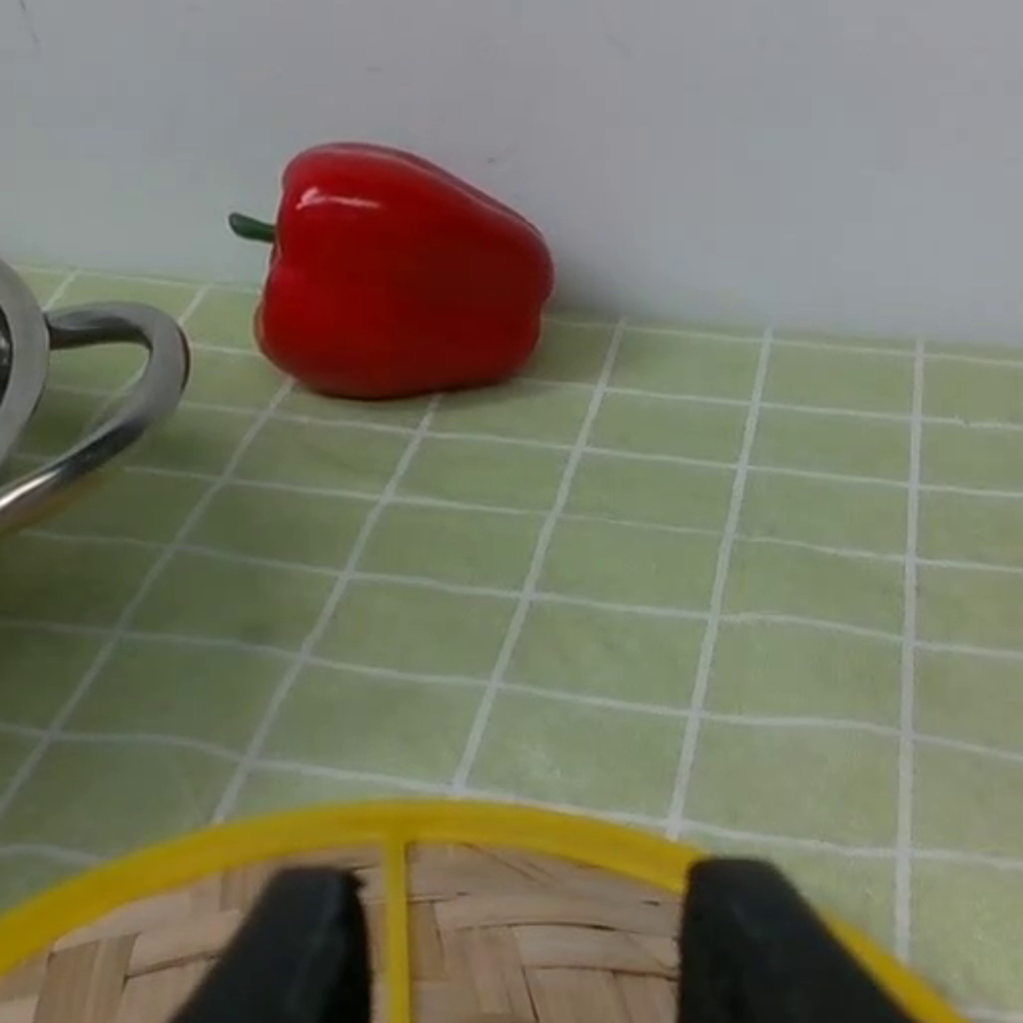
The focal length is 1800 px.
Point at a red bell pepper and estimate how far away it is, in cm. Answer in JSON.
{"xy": [407, 287], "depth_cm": 51.0}
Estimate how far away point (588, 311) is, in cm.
58.5
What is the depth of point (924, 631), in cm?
42.9
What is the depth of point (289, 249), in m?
0.512
